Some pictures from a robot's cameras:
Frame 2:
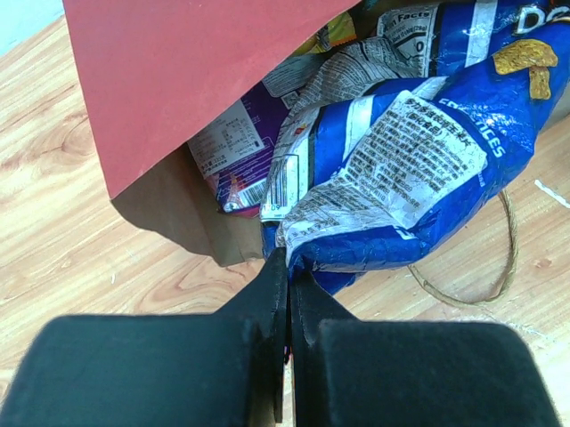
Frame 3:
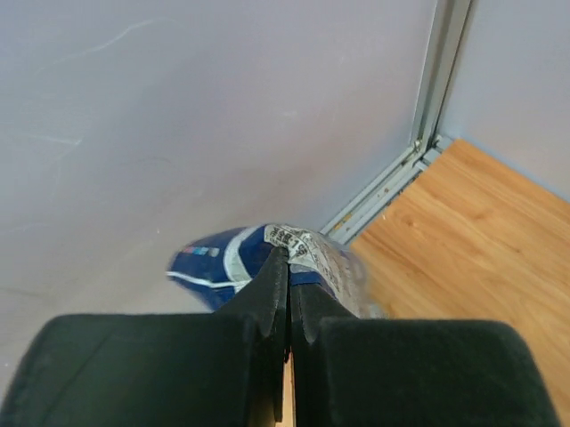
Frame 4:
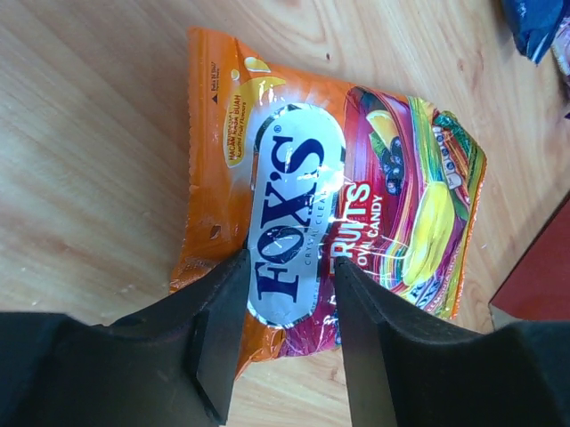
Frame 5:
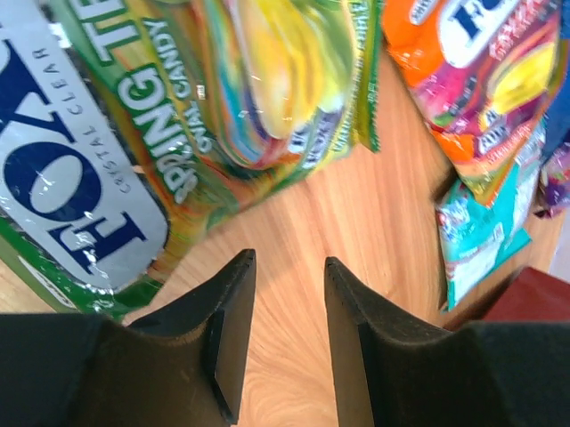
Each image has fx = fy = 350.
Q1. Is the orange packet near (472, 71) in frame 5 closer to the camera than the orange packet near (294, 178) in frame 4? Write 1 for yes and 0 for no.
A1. 0

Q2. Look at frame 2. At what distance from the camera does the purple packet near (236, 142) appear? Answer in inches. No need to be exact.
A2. about 10 in

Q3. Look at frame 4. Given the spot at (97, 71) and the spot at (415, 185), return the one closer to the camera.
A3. the spot at (97, 71)

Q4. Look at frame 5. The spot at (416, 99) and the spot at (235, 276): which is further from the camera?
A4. the spot at (416, 99)

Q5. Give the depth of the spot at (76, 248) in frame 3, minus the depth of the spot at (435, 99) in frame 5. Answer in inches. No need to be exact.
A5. 2 in

